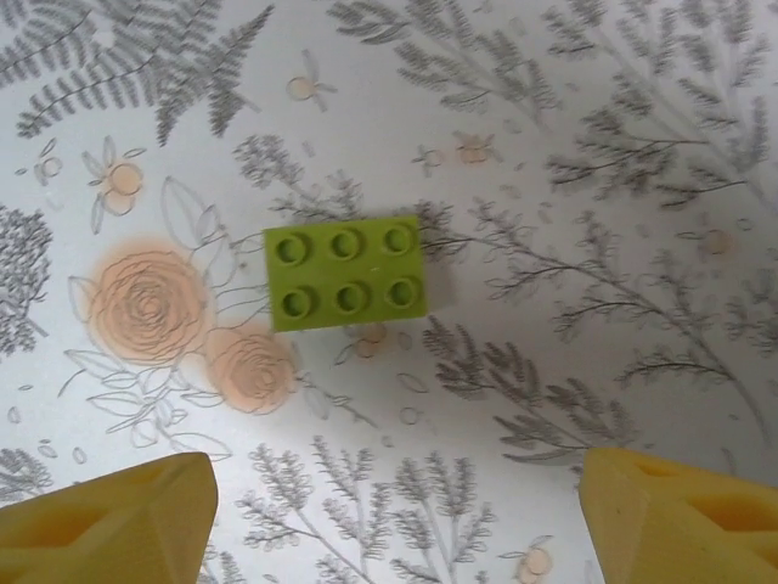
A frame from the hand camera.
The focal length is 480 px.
Operator: In the image from the wrist camera, what shift lines the gripper up on the lime green lego at 349,273, in cm?
Robot: 1.4 left and 1.6 up
Operator: How far forward, along the gripper's axis, is the lime green lego at 349,273 from the tips of the jaws, in cm?
Robot: 6.3
